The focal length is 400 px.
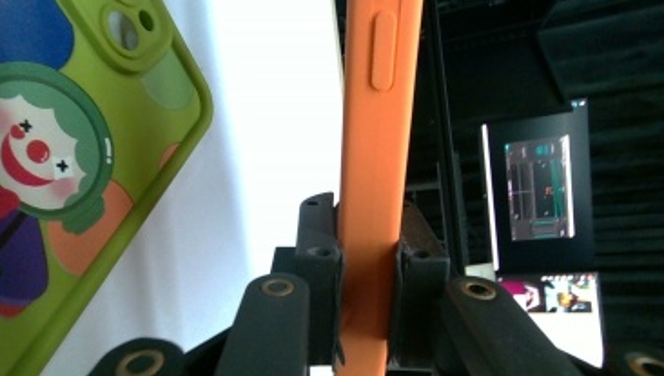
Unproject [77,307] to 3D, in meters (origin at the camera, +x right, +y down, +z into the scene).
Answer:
(-0.069, 0.033, 0.103)

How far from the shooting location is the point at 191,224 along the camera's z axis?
16.9 cm

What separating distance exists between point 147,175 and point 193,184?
0.040m

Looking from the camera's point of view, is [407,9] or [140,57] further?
[140,57]

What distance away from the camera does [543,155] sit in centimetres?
140.8

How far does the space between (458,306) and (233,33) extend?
20.1 centimetres

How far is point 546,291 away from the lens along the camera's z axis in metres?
1.463

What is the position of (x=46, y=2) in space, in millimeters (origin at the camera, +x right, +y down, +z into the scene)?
(-78, -51, 105)

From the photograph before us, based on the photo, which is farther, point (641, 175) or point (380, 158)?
point (641, 175)

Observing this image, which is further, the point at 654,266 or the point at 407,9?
the point at 654,266

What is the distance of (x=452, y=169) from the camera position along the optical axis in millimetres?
1109

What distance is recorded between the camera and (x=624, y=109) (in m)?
1.598

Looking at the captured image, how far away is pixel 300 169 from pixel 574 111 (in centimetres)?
135.4

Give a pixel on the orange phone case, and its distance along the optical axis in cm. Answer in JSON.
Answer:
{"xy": [374, 160], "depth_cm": 7.8}

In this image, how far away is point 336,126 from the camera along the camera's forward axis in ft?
1.293

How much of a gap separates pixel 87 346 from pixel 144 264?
0.033 metres

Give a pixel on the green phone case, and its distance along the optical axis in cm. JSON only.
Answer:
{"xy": [29, 188], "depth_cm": 9.5}

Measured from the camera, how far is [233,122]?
0.211 meters

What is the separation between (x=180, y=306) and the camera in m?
0.157
